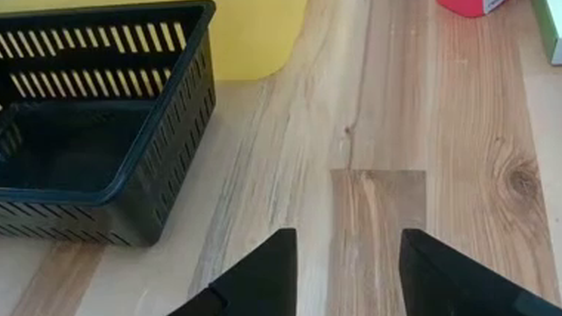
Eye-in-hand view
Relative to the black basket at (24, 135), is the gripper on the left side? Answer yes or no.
no
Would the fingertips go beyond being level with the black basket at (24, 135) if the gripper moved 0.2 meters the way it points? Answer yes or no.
yes
